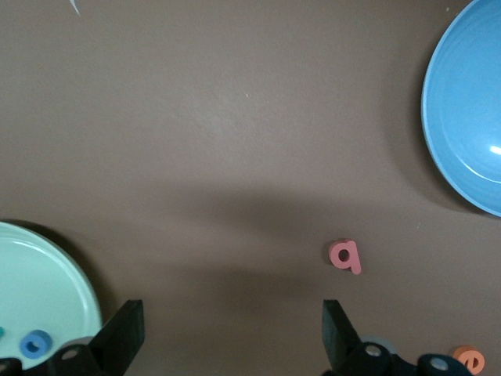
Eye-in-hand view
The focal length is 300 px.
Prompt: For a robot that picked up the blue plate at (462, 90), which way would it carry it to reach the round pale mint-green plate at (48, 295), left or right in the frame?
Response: left

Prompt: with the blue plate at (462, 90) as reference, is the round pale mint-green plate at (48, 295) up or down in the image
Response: down

